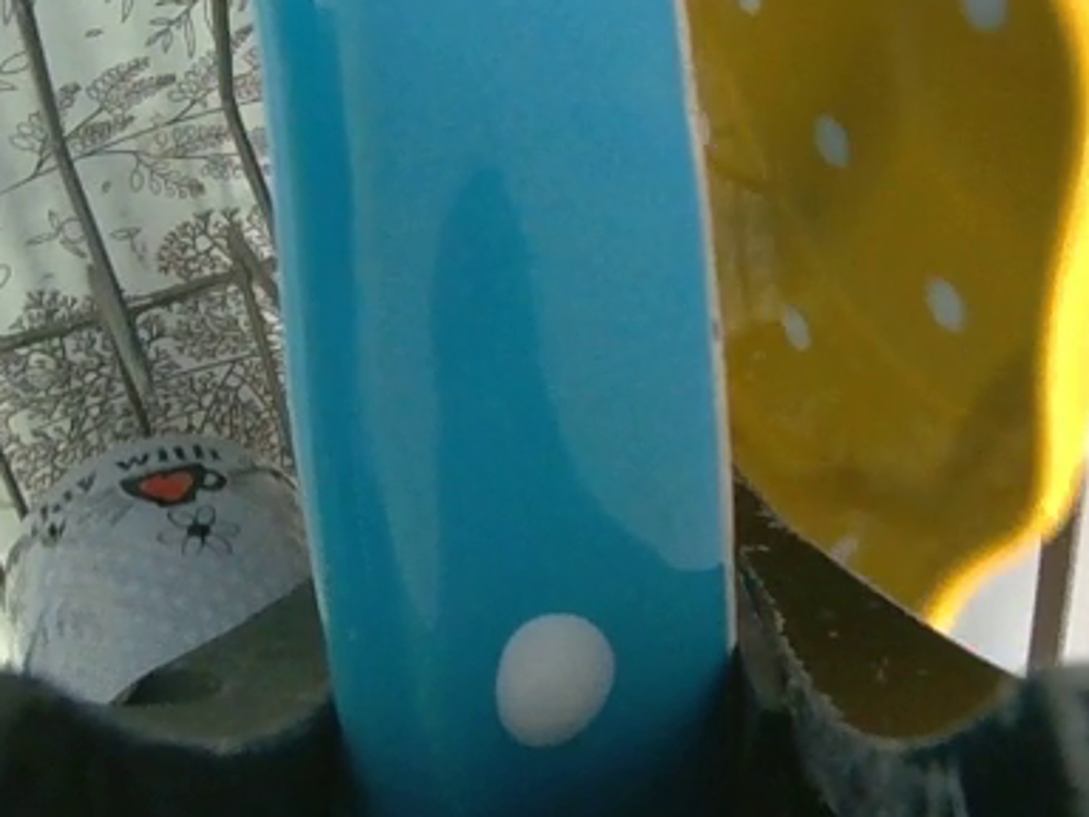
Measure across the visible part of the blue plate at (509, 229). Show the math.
True size ≈ 2.4 cm
Edges: (280, 255), (703, 208)
Apparent size = √((703 - 280)² + (255 - 208)²) = 426 px
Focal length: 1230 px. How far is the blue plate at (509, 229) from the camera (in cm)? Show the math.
Distance = focal length × true size / apparent size = 1230 × 2.4 / 426 = 6.9 cm
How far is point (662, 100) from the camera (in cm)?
7.1
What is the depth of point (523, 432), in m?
0.07
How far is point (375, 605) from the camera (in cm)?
6.9
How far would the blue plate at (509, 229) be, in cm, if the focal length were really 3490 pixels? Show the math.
Distance = focal length × true size / apparent size = 3490 × 2.4 / 426 = 19.7 cm
